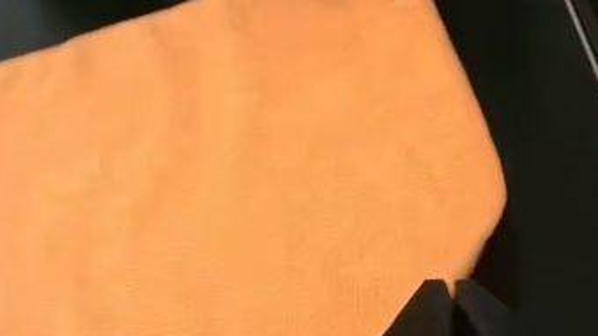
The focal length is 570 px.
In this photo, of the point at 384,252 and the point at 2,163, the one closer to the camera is the point at 384,252.
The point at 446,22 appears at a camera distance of 0.26 metres.
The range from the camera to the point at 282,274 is 0.21 metres.
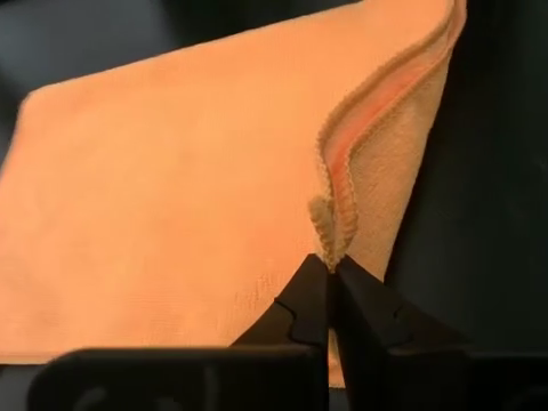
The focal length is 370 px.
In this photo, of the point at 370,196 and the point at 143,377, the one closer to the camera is the point at 143,377.
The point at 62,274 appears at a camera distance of 0.20 metres.
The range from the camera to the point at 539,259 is 0.12 metres.
